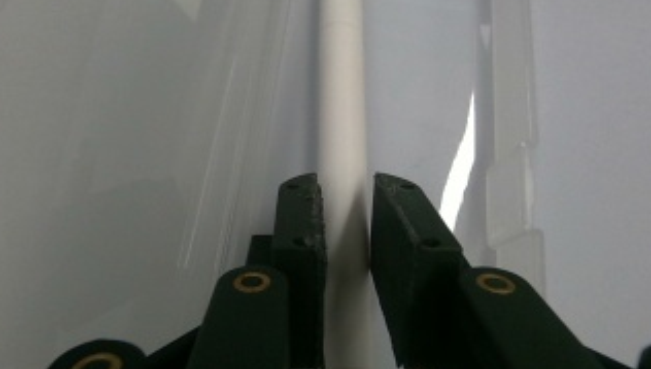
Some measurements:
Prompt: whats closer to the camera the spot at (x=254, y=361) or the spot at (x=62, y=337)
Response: The spot at (x=254, y=361) is the nearer one.

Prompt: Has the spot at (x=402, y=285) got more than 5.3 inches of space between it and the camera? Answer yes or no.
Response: No

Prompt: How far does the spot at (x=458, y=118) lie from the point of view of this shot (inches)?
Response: Roughly 5.4 inches.

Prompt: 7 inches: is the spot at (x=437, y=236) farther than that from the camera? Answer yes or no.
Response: No

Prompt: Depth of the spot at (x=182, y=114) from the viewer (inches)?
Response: I'd estimate 5.2 inches.

